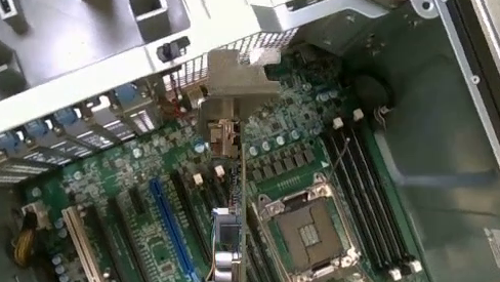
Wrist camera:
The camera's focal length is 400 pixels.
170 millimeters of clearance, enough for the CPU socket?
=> Yes
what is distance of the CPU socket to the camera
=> Approximately 374 millimeters
